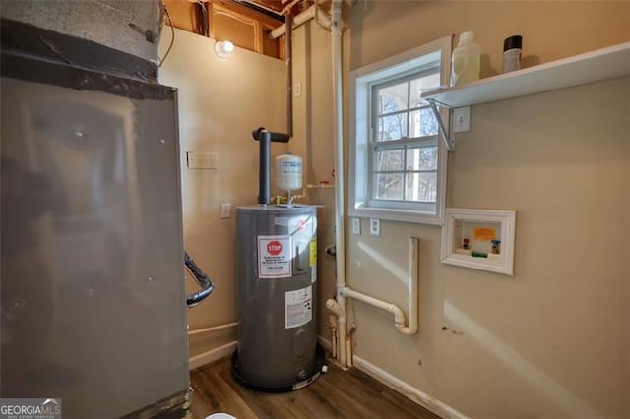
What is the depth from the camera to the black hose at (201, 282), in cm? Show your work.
Edges: (186, 252), (189, 307)
Physical span parallel to the image plane ≈ 20.3 cm
Apparent span = √((189 − 186)² + (307 − 252)²) = 55 px
Focal length ≈ 300 px
Distance from the camera = focal length × physical span ÷ apparent span = 300 × 20.3 ÷ 55 = 110.7 cm
